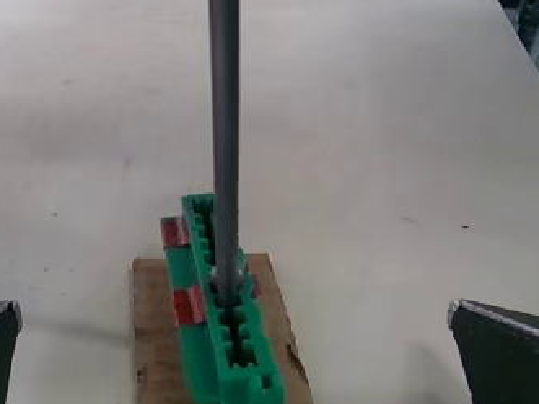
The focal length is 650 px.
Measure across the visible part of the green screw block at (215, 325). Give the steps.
True span ~ 1.3 cm
Endpoints: (179, 336), (261, 313)
Span in the image = sqrt((261 - 179)**2 + (336 - 313)**2) = 85 px
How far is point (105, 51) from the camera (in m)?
0.186
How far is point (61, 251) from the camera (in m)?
0.125
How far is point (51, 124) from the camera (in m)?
0.158
